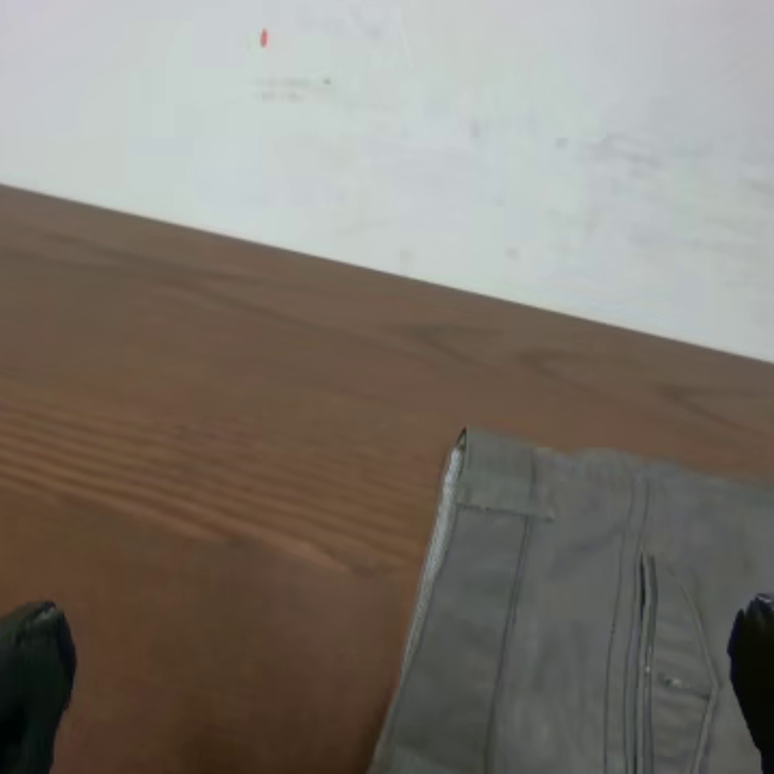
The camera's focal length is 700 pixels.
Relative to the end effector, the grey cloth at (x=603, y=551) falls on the right.
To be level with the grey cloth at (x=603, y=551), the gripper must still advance 22 centimetres.
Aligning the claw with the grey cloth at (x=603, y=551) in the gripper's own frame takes 10 centimetres to the right and 16 centimetres down.
